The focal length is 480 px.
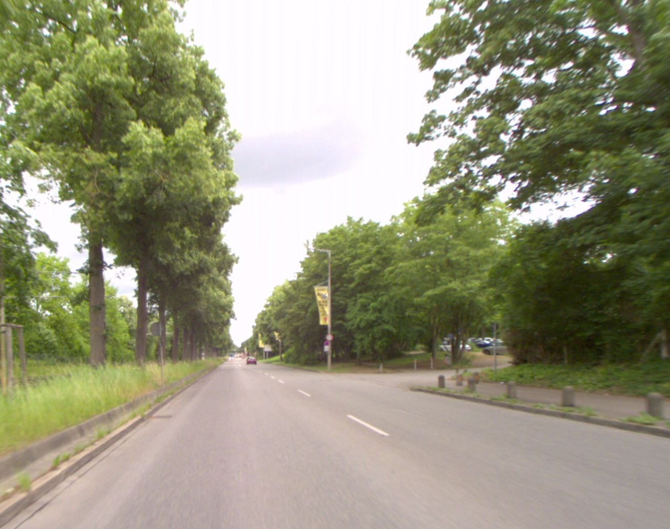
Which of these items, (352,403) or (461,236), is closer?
(352,403)

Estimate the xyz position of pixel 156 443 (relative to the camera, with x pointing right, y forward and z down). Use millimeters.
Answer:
(-3447, 8378, 3395)

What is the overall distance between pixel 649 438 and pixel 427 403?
7673 mm

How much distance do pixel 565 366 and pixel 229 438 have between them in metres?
17.1

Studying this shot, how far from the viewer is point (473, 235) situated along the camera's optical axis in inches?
1502

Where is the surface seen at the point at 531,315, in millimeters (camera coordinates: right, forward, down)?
(7575, 21482, 2252)

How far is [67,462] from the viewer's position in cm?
603

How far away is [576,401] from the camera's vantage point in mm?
16139

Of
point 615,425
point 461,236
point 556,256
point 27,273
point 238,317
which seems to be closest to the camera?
point 27,273

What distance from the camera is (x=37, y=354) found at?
133ft

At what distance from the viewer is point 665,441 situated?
9.74 m

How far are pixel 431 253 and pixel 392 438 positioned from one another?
3427 cm

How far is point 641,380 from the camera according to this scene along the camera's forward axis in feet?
56.1

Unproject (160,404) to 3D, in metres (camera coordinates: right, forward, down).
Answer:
(-5.49, 13.80, 4.28)

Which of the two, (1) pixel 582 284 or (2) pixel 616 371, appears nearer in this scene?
(2) pixel 616 371

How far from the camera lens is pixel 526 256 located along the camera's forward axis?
19.2 metres

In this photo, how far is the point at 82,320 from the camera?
61.5 m

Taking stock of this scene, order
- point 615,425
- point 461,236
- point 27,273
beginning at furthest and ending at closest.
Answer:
point 461,236, point 615,425, point 27,273

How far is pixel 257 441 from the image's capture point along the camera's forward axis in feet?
29.1

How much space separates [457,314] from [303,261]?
51.2ft

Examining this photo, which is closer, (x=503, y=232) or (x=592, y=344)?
(x=592, y=344)

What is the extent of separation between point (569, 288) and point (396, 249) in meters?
20.9

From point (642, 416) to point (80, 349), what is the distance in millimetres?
55478
